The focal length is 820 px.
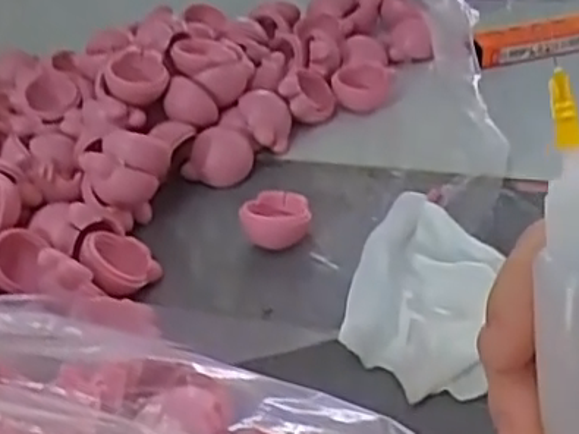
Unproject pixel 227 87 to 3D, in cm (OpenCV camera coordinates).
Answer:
(-3.0, -6.2, 39.3)

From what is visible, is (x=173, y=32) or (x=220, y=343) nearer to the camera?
(x=220, y=343)

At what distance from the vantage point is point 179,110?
0.39 metres

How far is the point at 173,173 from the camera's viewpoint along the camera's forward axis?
0.38 meters

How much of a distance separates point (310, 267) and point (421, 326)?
0.07 meters

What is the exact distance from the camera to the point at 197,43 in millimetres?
404

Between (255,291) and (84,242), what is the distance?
7.0cm

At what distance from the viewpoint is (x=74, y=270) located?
30.0 cm

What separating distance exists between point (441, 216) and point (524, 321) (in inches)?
5.41

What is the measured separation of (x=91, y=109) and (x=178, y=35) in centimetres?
5.8

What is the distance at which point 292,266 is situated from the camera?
336 millimetres

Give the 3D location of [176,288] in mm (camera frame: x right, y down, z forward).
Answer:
(-46, 29, 331)

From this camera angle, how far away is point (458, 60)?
42.0 centimetres

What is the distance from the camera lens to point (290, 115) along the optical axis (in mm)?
394

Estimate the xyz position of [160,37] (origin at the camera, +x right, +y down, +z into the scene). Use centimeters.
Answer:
(-6.3, -8.8, 40.1)

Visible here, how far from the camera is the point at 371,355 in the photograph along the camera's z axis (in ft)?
0.93

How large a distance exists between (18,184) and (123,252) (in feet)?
0.20

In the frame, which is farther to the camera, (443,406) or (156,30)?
(156,30)

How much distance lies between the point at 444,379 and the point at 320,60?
0.641 feet

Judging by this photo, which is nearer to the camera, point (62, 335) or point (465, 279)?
point (62, 335)

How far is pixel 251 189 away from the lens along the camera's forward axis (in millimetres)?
382

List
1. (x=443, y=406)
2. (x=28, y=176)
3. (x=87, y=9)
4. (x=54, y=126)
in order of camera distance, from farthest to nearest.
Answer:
(x=87, y=9)
(x=54, y=126)
(x=28, y=176)
(x=443, y=406)

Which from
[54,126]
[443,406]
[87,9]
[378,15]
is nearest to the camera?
[443,406]
